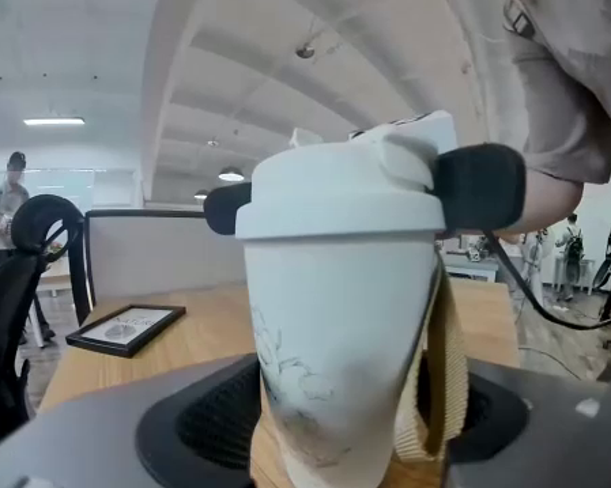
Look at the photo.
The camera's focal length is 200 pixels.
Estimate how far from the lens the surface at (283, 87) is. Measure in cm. 354.7 cm.
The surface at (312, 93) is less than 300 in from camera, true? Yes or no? Yes.
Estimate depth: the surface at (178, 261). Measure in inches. 25.2 in.
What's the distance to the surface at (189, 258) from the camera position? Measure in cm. 66.2 cm.
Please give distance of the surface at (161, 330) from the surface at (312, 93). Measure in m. 4.557 m.
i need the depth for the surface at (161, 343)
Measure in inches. 11.8 in.
